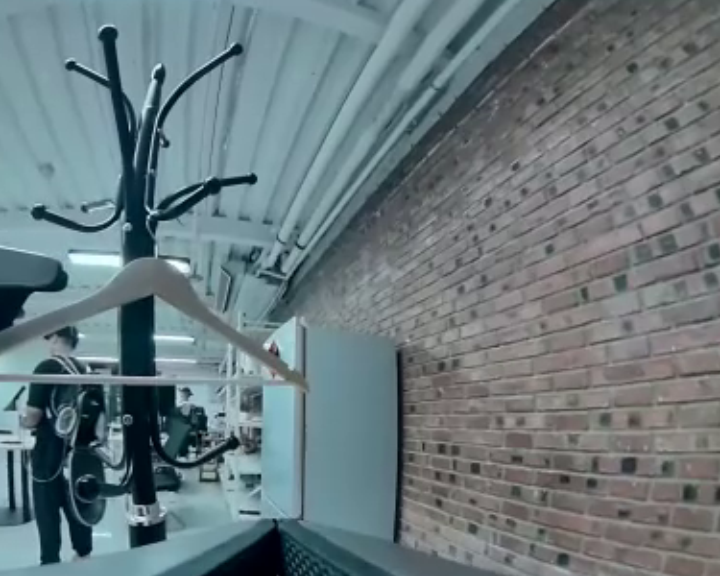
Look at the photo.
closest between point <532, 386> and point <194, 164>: Point <532, 386>.
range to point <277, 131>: 1.96 metres.
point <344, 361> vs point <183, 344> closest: Point <344, 361>.
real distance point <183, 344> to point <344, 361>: 3.49 metres.
